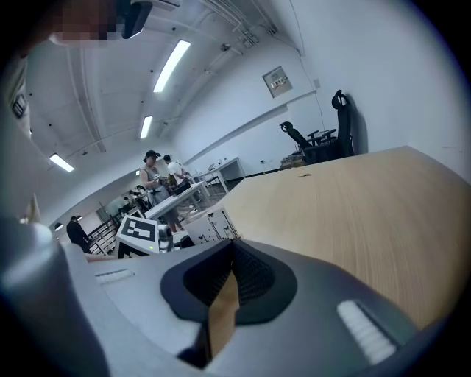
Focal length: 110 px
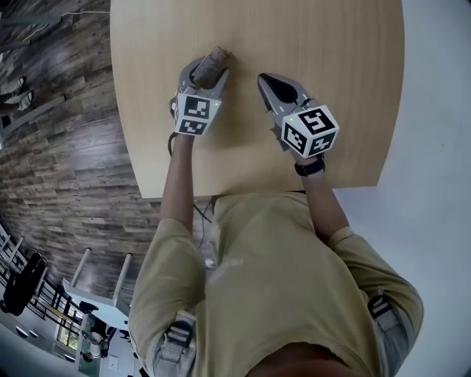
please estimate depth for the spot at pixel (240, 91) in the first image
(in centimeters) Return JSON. {"result_cm": 224}
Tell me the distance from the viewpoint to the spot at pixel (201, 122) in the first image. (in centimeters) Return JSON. {"result_cm": 337}
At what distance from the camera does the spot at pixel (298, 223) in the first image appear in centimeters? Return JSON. {"result_cm": 24}
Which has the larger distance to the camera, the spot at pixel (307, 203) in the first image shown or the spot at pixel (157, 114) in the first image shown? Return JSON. {"result": "spot at pixel (157, 114) in the first image shown"}
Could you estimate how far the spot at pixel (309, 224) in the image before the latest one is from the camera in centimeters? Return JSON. {"result_cm": 22}
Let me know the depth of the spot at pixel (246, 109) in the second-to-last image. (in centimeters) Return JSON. {"result_cm": 245}
